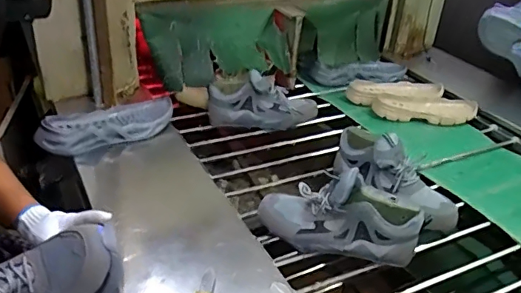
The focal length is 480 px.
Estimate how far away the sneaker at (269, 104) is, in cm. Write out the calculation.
Edges: (209, 96), (316, 104)
True span parallel to the image plane ≈ 28.4 cm
Span in the image = sqrt((316 - 209)^2 + (104 - 96)^2) = 107 px
Depth = focal length * true span / span in the image = 480 * 28.4 / 107 = 127.4 cm
